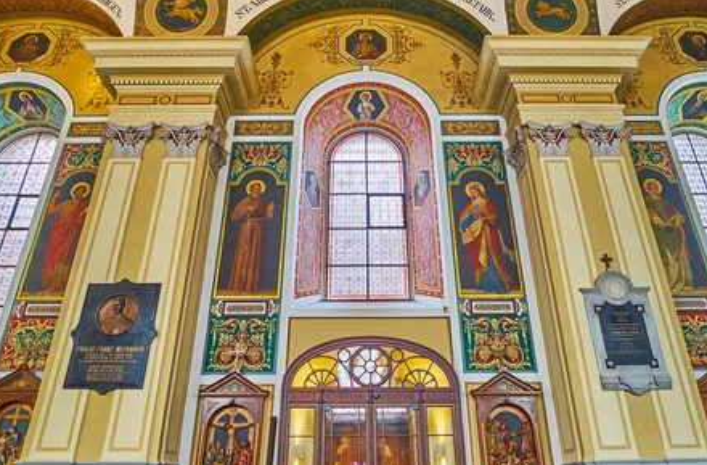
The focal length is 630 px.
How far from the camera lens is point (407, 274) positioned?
8.30m

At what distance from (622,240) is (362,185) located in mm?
3576

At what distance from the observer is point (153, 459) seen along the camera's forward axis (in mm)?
6257

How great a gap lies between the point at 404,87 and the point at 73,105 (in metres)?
4.85

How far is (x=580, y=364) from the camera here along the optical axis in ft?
21.9

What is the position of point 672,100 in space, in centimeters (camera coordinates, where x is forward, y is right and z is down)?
(926, 482, -199)

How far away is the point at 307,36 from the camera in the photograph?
9786 millimetres

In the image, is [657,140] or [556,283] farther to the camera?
[657,140]

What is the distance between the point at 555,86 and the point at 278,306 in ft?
15.3

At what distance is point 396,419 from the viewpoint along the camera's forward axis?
7.16m

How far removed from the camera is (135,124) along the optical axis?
809 centimetres

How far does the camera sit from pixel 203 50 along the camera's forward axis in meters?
8.40

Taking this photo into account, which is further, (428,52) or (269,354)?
(428,52)

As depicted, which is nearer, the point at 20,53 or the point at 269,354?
the point at 269,354

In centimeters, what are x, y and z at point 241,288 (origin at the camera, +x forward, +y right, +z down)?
(780, -138, 69)

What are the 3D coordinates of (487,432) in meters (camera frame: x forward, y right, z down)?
(6.95, 1.49, 2.20)

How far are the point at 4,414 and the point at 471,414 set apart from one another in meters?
5.25

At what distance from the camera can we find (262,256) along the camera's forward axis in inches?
314

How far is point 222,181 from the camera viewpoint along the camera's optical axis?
335 inches

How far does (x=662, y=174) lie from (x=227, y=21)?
6.56 metres

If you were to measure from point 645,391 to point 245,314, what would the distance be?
4.54 meters
